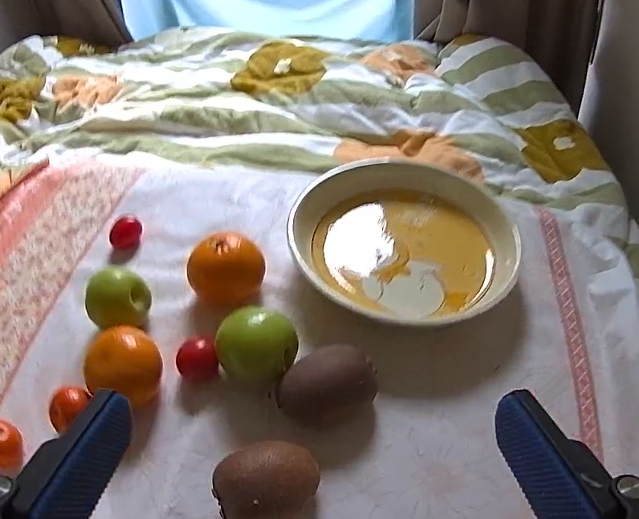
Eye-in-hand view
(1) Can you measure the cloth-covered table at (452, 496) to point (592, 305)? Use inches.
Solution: 8.5
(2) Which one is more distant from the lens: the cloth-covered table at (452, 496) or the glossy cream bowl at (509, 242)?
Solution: glossy cream bowl
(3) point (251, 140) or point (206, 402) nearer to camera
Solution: point (206, 402)
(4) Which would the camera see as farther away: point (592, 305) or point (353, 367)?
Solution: point (592, 305)
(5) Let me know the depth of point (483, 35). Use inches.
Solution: 42.5
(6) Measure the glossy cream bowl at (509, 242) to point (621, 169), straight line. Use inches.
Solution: 38.7
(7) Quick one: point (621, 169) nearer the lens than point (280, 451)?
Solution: no
